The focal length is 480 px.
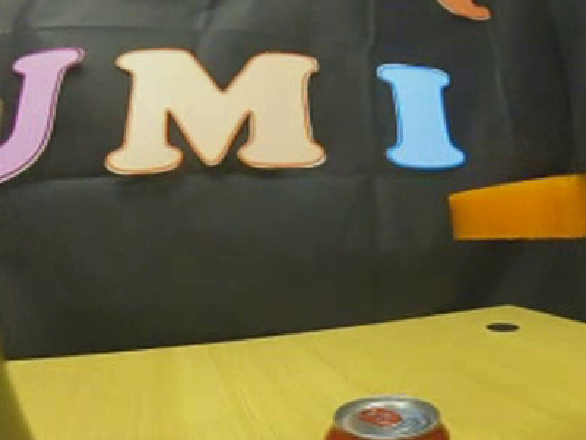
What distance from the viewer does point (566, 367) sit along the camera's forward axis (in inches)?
19.43

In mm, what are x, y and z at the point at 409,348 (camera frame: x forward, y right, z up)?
(639, 172, -216)

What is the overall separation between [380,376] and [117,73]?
0.674 metres

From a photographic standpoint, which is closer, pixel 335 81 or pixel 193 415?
pixel 193 415

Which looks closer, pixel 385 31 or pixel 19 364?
pixel 19 364

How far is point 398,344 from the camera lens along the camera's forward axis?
67.1 centimetres

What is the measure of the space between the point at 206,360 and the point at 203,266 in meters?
0.184

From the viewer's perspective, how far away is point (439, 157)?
87.2 centimetres

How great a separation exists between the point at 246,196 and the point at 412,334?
38.4 centimetres

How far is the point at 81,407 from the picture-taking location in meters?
0.436

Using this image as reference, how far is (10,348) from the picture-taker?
639 mm

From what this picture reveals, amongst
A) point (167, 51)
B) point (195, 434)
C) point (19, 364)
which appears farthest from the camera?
point (167, 51)

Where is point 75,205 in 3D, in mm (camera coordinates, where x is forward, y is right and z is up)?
(679, -350, 40)

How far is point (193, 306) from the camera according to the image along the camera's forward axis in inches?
28.90

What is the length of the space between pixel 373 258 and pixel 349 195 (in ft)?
0.452

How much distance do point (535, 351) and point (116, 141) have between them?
74.9cm

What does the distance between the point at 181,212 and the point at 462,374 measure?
504 millimetres

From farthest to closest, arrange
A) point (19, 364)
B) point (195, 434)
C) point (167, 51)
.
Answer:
point (167, 51) > point (19, 364) > point (195, 434)

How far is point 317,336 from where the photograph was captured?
0.741 m

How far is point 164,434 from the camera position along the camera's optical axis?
1.220 feet

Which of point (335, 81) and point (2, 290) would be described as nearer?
point (2, 290)

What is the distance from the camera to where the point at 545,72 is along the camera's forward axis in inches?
38.66

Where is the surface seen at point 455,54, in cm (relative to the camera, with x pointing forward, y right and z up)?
(90.4, 32.9, 42.5)
